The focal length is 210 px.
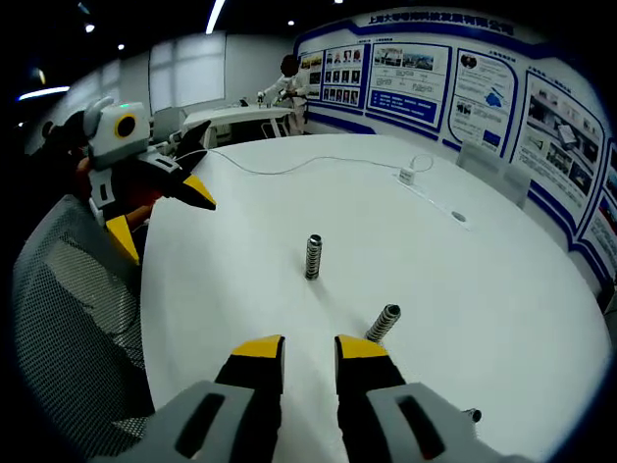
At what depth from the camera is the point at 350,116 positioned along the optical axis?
2.86 metres

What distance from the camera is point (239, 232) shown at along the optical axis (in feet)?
0.97

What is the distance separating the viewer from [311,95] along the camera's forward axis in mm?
3497

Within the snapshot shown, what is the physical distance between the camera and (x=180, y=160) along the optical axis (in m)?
0.44

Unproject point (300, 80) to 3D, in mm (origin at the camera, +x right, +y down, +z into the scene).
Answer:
(-101, -1838, 2034)

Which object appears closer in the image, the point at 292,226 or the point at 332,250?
the point at 332,250

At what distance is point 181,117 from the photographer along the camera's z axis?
7.188 feet

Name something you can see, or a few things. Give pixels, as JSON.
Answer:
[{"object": "small metal stub", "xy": [471, 416]}, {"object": "mesh chair", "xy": [73, 322]}]

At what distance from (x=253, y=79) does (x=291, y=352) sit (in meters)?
4.78

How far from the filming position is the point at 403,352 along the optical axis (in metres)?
0.16

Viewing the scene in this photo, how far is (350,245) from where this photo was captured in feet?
0.94

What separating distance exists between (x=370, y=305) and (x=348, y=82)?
340.9 centimetres

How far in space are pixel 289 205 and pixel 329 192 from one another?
93 millimetres

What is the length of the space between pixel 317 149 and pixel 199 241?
0.51m

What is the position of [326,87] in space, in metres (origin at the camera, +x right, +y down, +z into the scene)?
(0.304, -2.572, 3.042)

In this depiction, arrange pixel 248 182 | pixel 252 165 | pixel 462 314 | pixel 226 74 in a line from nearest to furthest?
pixel 462 314
pixel 248 182
pixel 252 165
pixel 226 74

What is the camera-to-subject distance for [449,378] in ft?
0.44

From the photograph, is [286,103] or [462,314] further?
[286,103]
